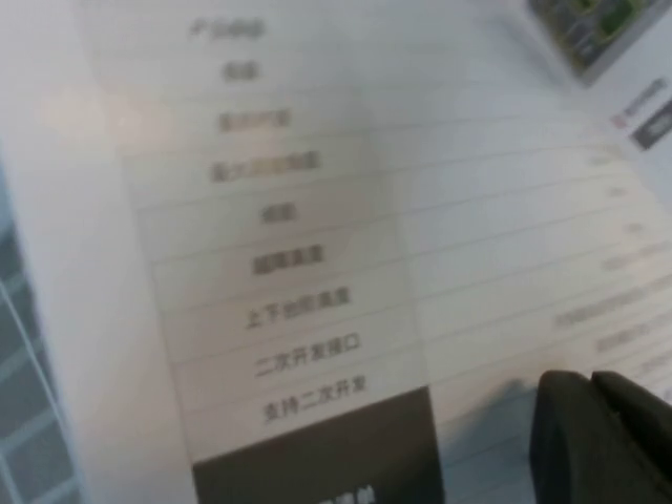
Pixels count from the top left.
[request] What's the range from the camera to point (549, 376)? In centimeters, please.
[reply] 11.0 centimeters
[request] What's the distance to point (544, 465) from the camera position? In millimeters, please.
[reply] 107 millimeters
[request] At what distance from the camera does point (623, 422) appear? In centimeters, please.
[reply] 9.2 centimeters
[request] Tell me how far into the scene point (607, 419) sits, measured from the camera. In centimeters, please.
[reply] 9.1 centimeters
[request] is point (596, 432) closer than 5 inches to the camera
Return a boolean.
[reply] true
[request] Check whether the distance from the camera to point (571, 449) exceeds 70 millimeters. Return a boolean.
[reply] true
